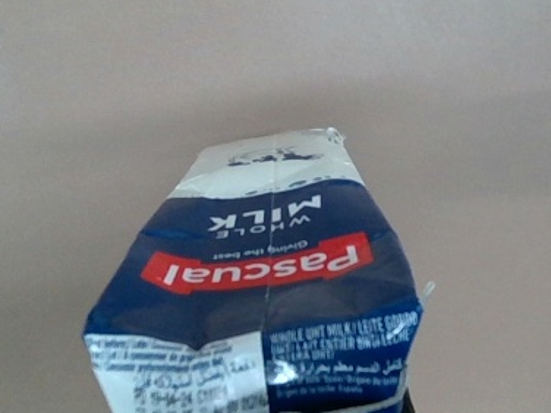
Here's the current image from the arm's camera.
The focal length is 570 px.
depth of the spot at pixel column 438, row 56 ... 18 inches
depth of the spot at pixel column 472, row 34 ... 17 inches
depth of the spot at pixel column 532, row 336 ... 20 inches
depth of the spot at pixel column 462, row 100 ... 18 inches
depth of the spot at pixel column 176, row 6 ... 18 inches
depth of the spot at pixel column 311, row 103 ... 18 inches
